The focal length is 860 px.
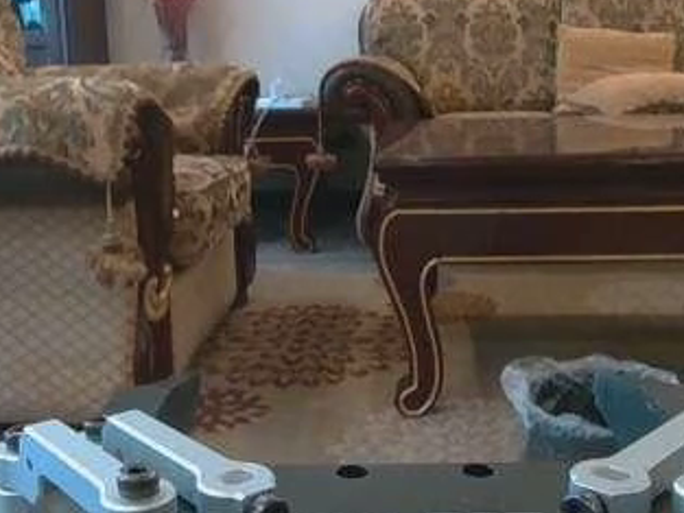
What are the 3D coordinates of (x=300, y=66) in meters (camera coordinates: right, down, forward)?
(-0.179, -0.821, 3.662)

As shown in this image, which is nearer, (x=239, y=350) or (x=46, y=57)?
(x=239, y=350)

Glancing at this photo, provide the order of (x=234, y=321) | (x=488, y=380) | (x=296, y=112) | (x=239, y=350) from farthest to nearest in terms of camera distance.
(x=296, y=112) → (x=234, y=321) → (x=239, y=350) → (x=488, y=380)

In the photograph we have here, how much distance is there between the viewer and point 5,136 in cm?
132.1

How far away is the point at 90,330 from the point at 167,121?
40.3 centimetres

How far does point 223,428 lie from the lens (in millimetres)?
1687

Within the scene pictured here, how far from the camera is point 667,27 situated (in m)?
3.224

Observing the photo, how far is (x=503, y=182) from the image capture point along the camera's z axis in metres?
1.581

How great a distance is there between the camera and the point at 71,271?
1.522 meters

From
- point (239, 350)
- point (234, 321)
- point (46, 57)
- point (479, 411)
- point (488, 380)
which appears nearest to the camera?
point (479, 411)

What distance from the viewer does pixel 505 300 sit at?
2436 mm

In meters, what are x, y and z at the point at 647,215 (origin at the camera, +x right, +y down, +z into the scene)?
(0.565, -0.078, 1.581)

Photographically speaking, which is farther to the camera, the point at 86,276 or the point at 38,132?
the point at 86,276

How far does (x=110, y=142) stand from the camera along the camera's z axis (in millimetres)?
1336

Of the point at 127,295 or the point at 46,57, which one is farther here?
the point at 46,57

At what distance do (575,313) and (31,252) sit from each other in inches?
55.91

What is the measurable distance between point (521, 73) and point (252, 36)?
45.87 inches

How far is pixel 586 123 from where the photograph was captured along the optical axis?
2.126m

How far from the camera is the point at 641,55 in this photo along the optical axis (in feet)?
10.375

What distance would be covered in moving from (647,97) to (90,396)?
1.968 meters

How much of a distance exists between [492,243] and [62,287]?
787 millimetres

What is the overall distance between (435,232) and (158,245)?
0.518 m

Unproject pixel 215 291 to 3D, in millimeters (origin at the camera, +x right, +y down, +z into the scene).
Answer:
(-309, 82, 2116)
